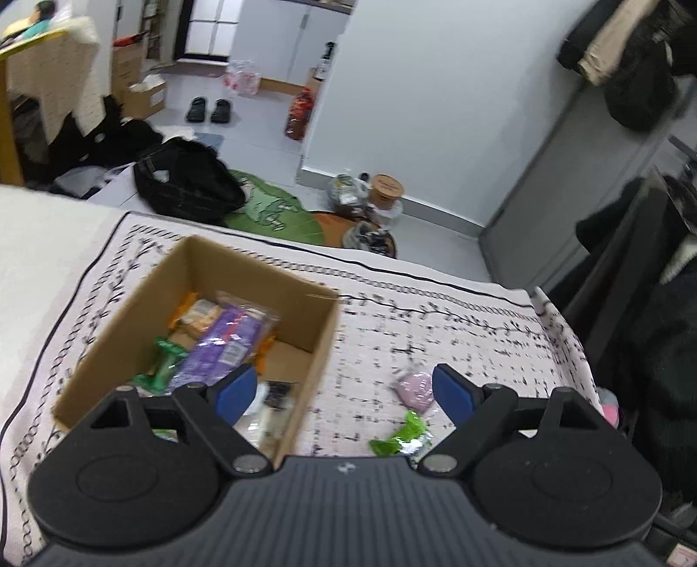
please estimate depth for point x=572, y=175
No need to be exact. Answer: About 93 cm
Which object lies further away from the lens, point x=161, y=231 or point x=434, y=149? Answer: Point x=434, y=149
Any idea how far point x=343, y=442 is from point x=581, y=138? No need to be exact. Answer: About 130 cm
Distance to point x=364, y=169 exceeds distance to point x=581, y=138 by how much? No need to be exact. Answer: About 42 cm
